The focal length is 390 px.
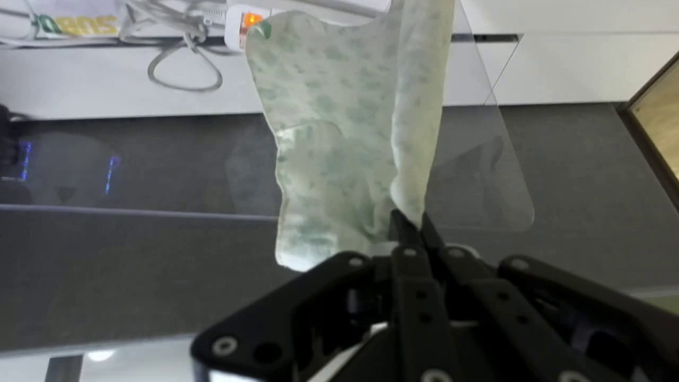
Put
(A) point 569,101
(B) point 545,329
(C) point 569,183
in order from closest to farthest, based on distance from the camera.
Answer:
(B) point 545,329, (C) point 569,183, (A) point 569,101

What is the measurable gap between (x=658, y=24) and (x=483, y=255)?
1.678ft

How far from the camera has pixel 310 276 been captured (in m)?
0.112

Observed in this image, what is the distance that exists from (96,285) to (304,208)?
554 mm

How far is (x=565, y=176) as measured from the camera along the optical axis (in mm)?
766

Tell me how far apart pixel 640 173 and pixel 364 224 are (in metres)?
0.848

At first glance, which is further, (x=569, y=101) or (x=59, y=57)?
(x=569, y=101)

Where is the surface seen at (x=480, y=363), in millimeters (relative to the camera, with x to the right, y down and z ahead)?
(30, 37, 84)

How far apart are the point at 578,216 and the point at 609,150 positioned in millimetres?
195

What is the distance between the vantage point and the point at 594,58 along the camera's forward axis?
740 mm

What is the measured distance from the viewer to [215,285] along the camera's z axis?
1.983 feet

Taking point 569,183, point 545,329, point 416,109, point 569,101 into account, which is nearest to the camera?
point 545,329

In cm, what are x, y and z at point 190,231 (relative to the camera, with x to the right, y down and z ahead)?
(-25.1, 6.4, 64.8)

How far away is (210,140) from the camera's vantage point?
744mm

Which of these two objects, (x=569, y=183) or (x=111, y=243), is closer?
(x=111, y=243)

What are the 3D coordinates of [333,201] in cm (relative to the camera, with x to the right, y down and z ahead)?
(-0.4, 0.4, 18.4)

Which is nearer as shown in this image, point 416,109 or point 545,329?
point 545,329

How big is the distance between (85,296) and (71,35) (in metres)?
0.378

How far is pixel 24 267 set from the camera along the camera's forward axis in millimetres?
597

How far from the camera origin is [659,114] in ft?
2.727

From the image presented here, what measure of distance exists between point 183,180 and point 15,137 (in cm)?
31.1

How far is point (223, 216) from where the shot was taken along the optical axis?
66.7 cm

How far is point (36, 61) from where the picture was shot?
0.597m
